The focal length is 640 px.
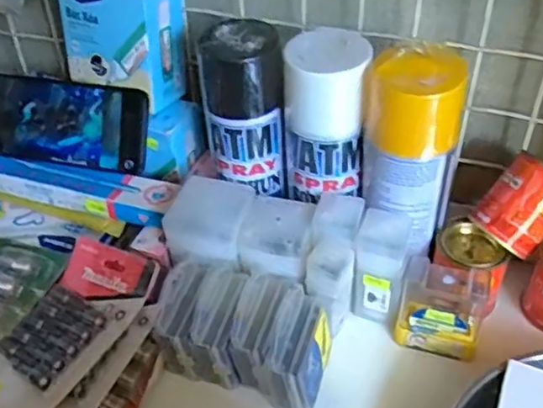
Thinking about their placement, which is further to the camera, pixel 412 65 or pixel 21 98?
pixel 21 98

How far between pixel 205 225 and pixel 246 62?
129 mm

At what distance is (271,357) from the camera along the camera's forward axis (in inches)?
17.29

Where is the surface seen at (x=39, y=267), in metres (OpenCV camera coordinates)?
(-0.190, 0.051, 0.514)

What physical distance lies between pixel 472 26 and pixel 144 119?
0.28 meters

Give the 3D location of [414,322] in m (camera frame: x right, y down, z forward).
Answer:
(0.109, 0.090, 0.485)

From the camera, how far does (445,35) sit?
1.695 ft

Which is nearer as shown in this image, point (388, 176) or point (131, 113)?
point (388, 176)

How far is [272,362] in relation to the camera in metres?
0.44

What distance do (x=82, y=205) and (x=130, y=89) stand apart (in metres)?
0.11

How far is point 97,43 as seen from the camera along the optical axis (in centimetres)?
55.4

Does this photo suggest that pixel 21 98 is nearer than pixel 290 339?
No

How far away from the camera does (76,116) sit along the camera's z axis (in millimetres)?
571

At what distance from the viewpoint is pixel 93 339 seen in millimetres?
454

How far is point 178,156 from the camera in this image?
0.58 meters

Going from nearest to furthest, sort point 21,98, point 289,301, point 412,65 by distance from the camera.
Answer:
point 412,65, point 289,301, point 21,98

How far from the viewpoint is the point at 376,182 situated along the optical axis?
480 mm

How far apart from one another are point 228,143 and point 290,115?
5.8 cm

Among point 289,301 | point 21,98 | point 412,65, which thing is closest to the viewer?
point 412,65

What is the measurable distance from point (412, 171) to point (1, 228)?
1.220 feet

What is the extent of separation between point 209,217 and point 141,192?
0.08 metres

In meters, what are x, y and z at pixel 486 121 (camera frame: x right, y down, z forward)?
(0.183, -0.070, 0.548)

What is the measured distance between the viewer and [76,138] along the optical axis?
575mm
